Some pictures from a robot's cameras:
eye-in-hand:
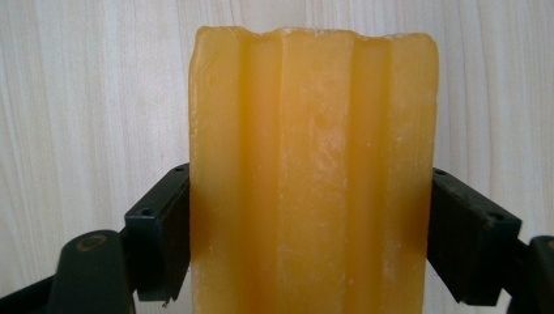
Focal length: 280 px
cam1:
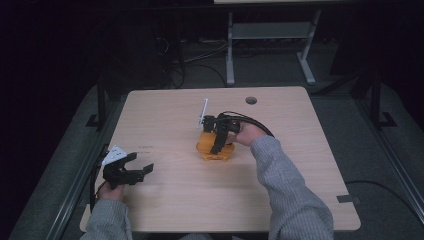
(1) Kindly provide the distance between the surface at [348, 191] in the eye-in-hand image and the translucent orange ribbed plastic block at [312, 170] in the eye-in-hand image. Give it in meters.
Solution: Approximately 0.011 metres.
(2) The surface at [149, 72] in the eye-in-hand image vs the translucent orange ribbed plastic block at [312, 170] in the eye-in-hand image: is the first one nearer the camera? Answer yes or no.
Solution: No
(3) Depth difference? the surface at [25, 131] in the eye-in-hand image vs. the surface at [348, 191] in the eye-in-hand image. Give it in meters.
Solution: 0.091 metres more distance.
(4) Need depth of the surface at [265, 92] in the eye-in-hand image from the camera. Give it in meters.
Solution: 0.075 metres or so.
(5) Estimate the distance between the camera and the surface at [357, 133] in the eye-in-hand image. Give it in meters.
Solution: 0.075 metres, roughly.
